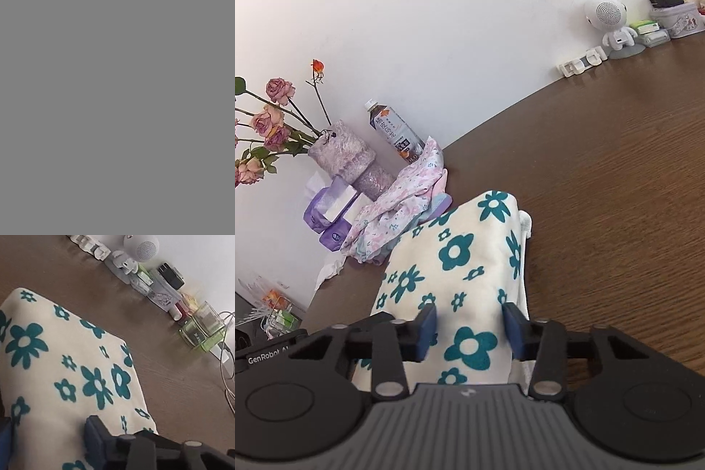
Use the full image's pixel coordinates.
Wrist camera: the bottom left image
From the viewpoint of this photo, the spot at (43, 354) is 17.2 cm away.
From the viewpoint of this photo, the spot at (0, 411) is 18.6 cm away.
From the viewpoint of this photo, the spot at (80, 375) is 18.4 cm away.
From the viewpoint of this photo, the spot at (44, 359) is 17.0 cm away.
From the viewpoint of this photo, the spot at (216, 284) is 96.1 cm away.
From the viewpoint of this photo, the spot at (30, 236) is 45.1 cm away.
